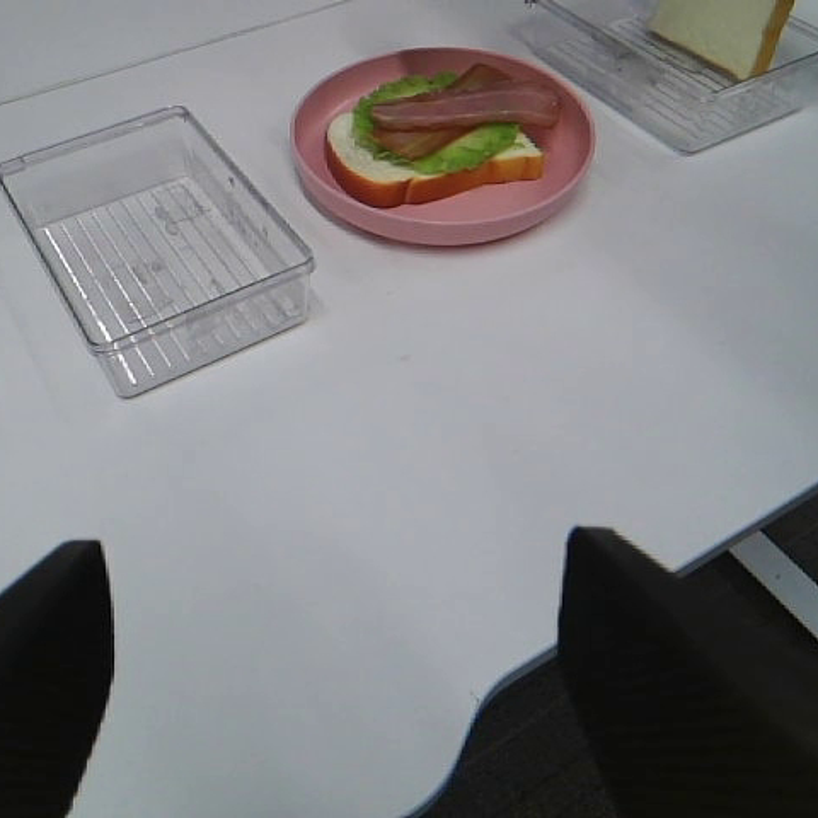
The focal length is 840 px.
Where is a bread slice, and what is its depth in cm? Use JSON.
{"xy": [728, 33], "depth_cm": 64.8}
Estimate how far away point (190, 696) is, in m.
0.360
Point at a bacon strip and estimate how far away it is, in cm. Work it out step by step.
Position in the image: (508, 101)
Edge pixels: (372, 108), (557, 102)
Span in pixels = sqrt((557 - 372)**2 + (108 - 102)**2) = 185 px
Actual span ~ 13.2 cm
Distance = focal length * actual span / span in pixels = 840 * 13.2 / 185 = 59.9 cm
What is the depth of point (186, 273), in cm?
53.6
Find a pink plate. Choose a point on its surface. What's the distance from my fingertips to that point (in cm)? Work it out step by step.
Where the fingertips would meet: at (328, 592), depth ~ 12.1 cm
Pink plate: at (493, 212), depth ~ 56.4 cm
Ahead = object depth - fingertip depth = 56.4 - 12.1 = 44.3 cm
Right of the fingertips ~ 11.0 cm
Down from the fingertips ~ -13.9 cm
Straight-line distance = sqrt(ahead**2 + right**2 + down**2) = sqrt(44.3**2 + 11.0**2 + (-13.9)**2) = 47.7 cm
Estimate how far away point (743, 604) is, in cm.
114.9
